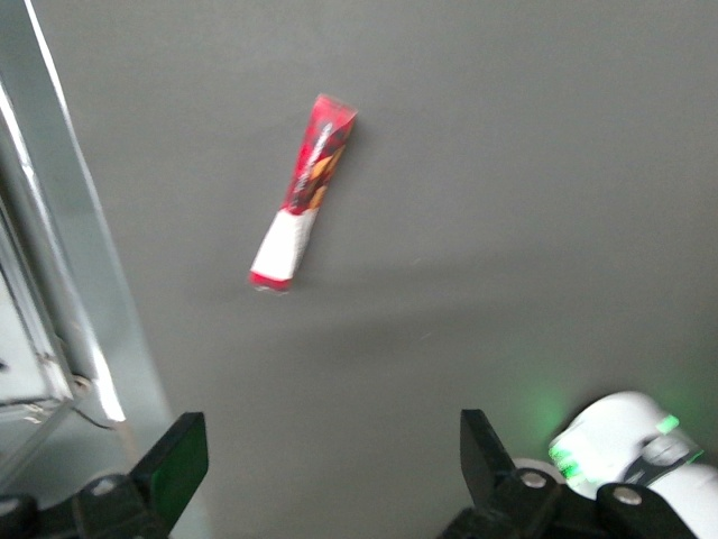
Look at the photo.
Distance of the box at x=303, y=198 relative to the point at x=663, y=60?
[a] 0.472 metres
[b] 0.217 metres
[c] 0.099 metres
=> [a]
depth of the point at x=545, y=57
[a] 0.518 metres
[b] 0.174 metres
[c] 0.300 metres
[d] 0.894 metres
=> [a]
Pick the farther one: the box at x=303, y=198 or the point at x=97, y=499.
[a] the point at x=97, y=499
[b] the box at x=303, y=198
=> [b]
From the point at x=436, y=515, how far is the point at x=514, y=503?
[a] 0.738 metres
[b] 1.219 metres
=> [a]
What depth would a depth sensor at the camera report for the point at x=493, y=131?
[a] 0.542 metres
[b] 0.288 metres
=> [a]
